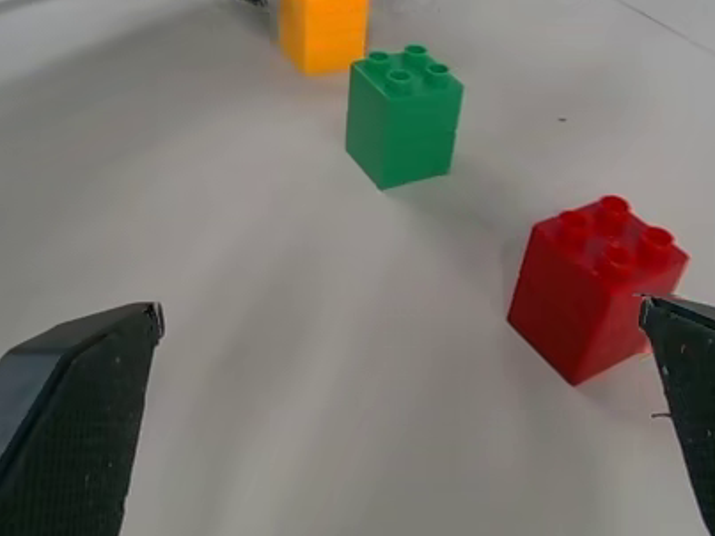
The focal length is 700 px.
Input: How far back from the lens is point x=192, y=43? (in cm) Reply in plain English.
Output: The camera is separated from point x=192, y=43 by 33.4cm.
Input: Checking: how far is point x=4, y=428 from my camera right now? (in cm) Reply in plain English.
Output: From the lens, point x=4, y=428 is about 6.5cm away.
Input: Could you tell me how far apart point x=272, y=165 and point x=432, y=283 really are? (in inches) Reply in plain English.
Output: The distance of point x=272, y=165 from point x=432, y=283 is about 3.3in.
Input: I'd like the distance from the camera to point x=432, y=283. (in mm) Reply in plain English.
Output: Along the camera's viewing axis, point x=432, y=283 is 223mm out.
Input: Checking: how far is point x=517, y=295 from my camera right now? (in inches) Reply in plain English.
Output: The z-distance from the camera to point x=517, y=295 is 8.0in.
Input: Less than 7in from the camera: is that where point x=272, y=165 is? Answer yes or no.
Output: no
